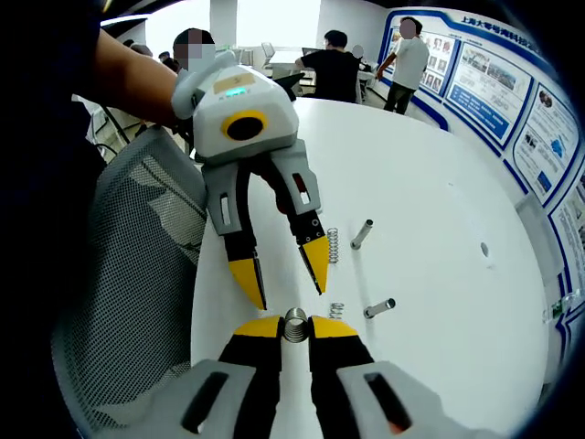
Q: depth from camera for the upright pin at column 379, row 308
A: 18.8 centimeters
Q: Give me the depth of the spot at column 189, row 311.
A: 23.5 centimeters
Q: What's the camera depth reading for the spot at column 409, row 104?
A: 232.4 centimeters
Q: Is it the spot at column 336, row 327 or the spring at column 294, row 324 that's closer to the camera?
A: the spot at column 336, row 327
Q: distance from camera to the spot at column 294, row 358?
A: 18.6 centimeters
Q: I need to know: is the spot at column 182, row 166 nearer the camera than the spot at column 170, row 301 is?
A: no
